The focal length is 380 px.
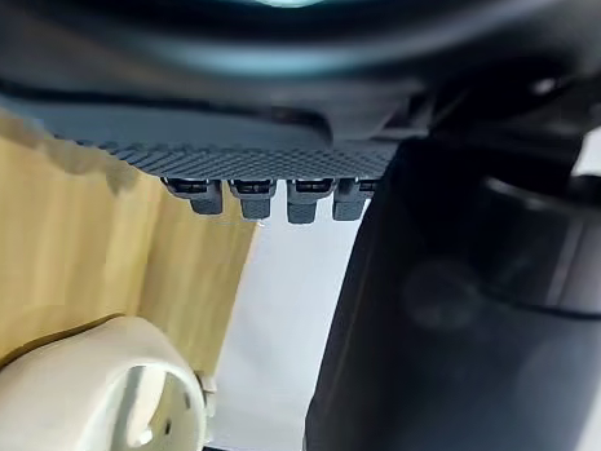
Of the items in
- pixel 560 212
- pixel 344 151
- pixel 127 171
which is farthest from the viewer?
pixel 127 171

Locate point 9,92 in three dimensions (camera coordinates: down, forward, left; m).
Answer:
(-0.018, 0.054, 0.041)

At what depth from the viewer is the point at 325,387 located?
2.65 inches

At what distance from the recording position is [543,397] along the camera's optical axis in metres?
0.048

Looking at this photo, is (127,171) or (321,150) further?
(127,171)

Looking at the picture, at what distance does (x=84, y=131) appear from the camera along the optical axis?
6.5cm

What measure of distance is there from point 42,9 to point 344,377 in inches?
2.44

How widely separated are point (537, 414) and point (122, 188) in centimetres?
19.1

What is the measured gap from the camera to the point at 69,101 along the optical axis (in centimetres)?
5.6

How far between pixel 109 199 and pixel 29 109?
0.133 m

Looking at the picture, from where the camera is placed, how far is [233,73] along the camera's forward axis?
0.050 meters

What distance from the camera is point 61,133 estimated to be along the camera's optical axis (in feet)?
0.219

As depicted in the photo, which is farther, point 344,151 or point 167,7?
point 344,151

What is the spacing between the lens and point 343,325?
0.210ft

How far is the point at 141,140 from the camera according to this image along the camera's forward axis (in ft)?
0.227

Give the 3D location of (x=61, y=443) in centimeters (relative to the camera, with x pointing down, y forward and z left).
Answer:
(7.1, 11.6, 7.8)

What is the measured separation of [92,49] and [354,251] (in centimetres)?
4.6

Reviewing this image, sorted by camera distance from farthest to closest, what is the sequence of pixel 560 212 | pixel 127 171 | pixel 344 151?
pixel 127 171
pixel 344 151
pixel 560 212

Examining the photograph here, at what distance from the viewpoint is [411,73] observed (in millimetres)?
48

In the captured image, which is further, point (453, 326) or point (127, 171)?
point (127, 171)

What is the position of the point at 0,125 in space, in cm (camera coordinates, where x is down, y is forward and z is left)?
(-2.6, 9.9, 7.8)

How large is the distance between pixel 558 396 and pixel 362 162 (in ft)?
0.153
